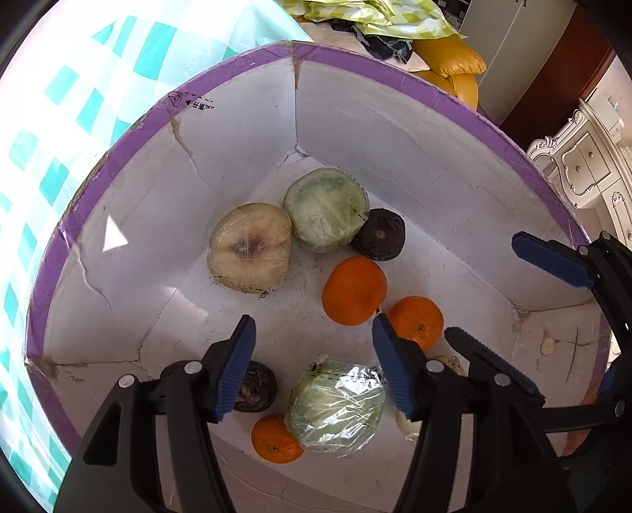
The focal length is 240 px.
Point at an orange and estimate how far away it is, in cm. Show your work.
Pixel: (354, 291)
Edges: (334, 320), (373, 262)
Apparent size = √((373 - 334)² + (320 - 262)²) = 70 px
Real size ≈ 4.8 cm
Distance = focal length · real size / apparent size = 240 · 4.8 / 70 = 16.5 cm
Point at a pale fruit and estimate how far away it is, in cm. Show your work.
Pixel: (251, 241)
Edges: (244, 291), (255, 203)
Apparent size = √((255 - 244)² + (291 - 203)²) = 89 px
Real size ≈ 5.8 cm
Distance = focal length · real size / apparent size = 240 · 5.8 / 89 = 15.6 cm
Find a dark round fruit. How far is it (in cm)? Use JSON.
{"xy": [257, 390], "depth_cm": 13.4}
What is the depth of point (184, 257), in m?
0.163
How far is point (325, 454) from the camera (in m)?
0.142
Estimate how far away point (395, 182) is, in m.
0.175
